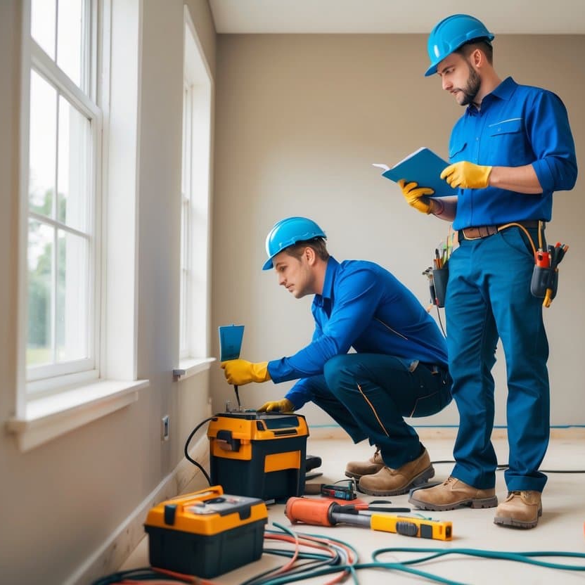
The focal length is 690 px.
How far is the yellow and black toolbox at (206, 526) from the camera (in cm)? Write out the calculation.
Edges: (143, 524), (266, 524)
Real span ≈ 29.4 cm
Apparent span = 266 - 143 = 123 px
Depth = focal length × real span / apparent span = 690 × 29.4 / 123 = 164.9 cm
